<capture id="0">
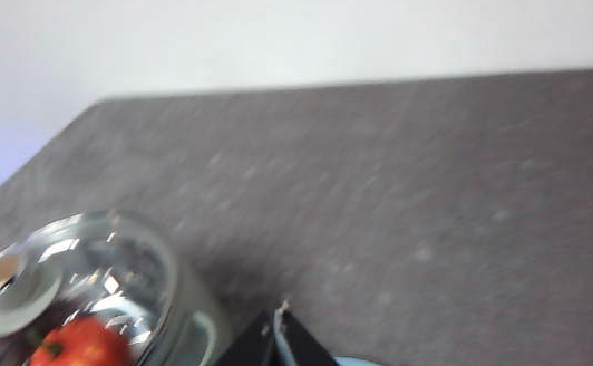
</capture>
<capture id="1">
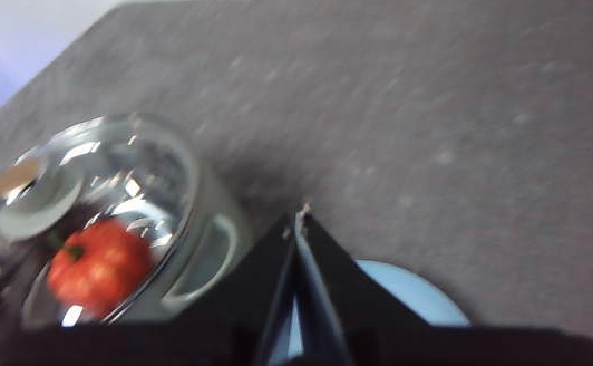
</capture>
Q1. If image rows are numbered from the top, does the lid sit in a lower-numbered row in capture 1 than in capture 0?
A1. yes

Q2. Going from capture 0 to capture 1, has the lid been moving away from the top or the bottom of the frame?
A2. the bottom

